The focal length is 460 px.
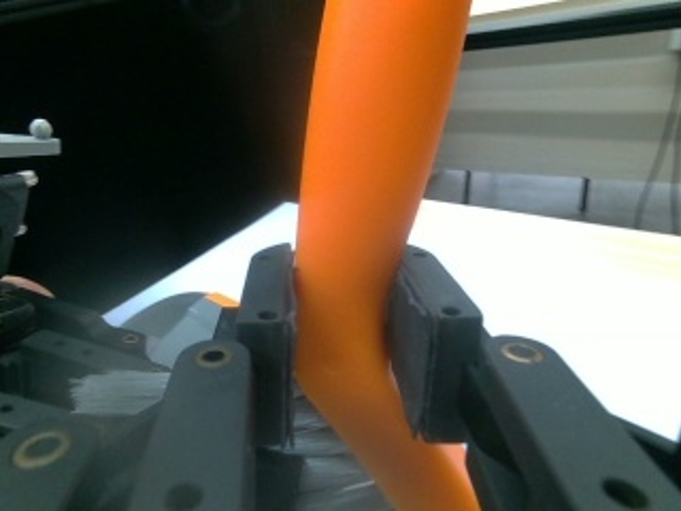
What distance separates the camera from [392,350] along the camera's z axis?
9.1 cm

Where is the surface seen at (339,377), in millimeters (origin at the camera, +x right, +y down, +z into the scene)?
(0, 23, 89)

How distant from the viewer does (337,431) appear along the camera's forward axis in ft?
0.293

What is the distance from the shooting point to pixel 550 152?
1393mm

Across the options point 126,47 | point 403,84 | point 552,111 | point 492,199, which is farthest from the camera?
point 492,199

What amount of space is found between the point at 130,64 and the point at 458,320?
114.2 cm

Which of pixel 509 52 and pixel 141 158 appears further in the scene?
pixel 509 52

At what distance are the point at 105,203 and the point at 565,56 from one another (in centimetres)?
120.0

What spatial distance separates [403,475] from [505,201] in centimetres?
188.4

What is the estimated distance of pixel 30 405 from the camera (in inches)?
4.08

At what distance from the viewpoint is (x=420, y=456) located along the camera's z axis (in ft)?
0.305

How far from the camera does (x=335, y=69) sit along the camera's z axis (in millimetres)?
78

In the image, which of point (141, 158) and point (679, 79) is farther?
point (679, 79)

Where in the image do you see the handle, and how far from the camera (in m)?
[369, 160], 0.081 m

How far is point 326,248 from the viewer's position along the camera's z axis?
86mm

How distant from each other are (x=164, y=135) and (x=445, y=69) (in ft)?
3.631

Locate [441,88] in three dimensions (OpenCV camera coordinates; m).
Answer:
(0.017, -0.028, 0.080)

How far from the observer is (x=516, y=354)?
7.3cm
